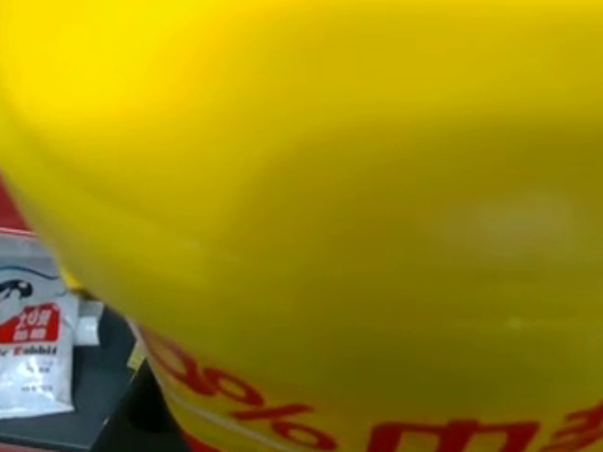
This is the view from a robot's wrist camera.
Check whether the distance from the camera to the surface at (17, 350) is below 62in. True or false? true
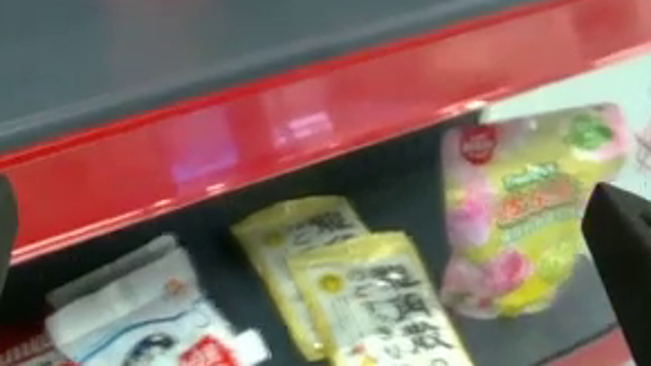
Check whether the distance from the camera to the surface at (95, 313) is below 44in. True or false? true
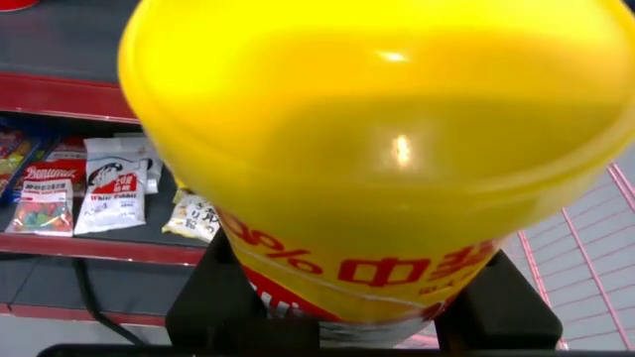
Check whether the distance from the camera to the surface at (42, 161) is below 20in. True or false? false
